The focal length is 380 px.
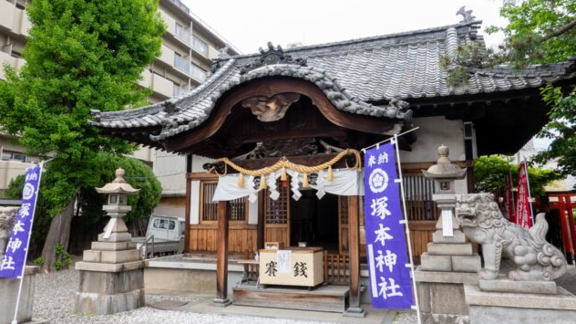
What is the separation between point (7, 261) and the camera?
20.6ft

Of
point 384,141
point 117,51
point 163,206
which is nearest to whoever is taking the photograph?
point 384,141

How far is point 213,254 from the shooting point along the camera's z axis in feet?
34.4

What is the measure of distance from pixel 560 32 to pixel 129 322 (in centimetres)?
956

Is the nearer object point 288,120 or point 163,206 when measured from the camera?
point 288,120

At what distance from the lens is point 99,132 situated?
33.2 feet

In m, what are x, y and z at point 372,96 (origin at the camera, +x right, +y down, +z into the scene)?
(1.90, -1.47, 8.46)

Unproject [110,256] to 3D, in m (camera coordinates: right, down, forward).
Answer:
(-3.79, 2.02, 8.03)

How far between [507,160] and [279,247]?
52.3ft

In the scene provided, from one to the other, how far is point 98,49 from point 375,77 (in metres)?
9.41

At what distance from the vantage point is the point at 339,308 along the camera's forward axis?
7.49 m

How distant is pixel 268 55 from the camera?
8.35 metres

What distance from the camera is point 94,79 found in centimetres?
1269

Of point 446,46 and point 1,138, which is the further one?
point 1,138

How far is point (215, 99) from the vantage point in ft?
24.7

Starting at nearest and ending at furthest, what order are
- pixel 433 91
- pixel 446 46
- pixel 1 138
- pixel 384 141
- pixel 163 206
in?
pixel 384 141 → pixel 433 91 → pixel 446 46 → pixel 1 138 → pixel 163 206

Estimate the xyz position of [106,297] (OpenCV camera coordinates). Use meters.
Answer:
(-3.82, 2.86, 7.91)

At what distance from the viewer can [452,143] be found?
8688 millimetres

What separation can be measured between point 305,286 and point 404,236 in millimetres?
2861

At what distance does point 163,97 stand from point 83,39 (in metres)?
18.5

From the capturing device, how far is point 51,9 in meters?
12.6

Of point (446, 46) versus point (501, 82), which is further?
point (446, 46)

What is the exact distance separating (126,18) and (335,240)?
12.0 m
